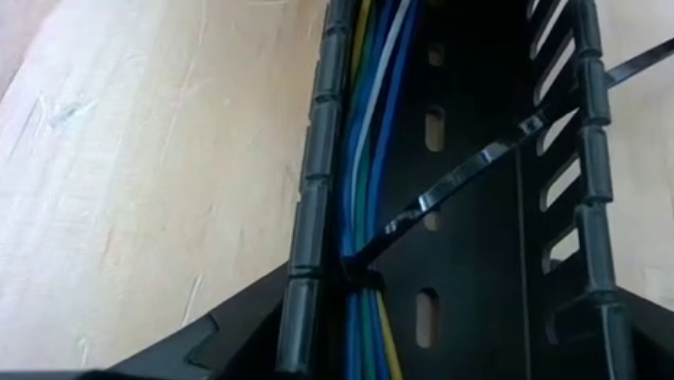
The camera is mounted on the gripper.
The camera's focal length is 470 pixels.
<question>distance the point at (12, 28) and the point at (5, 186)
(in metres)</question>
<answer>0.046 m</answer>
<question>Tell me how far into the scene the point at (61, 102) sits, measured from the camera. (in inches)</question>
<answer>4.9 in</answer>
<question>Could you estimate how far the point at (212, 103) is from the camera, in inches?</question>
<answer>5.0 in</answer>
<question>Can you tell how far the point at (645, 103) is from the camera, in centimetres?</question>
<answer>13.2 cm</answer>
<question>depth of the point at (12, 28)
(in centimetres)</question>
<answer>13.3 cm</answer>
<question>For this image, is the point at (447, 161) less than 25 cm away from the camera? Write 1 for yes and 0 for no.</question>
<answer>1</answer>
